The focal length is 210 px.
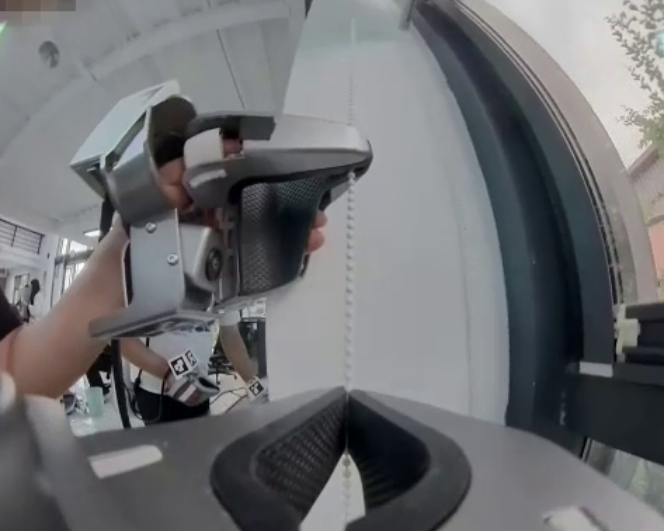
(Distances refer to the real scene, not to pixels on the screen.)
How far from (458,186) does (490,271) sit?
99 millimetres

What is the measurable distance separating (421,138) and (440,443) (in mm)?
276

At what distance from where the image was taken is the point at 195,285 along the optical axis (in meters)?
0.097

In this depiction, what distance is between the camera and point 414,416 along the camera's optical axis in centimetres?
6.7

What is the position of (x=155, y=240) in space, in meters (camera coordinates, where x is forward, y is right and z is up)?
(0.093, -0.091, 0.014)

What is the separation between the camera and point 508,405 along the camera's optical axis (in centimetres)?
14.1

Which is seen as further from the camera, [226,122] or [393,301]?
[393,301]

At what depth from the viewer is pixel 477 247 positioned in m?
0.187

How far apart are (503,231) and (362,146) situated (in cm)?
17.3

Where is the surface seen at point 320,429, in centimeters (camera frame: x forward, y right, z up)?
(7.4, -0.6, -6.8)

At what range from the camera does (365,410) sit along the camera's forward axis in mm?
80

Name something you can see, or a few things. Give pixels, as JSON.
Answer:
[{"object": "bead chain", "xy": [348, 299]}]

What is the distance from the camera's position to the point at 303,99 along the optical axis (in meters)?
0.225

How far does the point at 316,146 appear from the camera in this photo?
10.5 cm

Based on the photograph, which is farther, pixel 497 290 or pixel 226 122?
pixel 497 290

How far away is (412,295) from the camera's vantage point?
179 millimetres

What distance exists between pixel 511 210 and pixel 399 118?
165mm

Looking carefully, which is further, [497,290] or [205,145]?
[497,290]
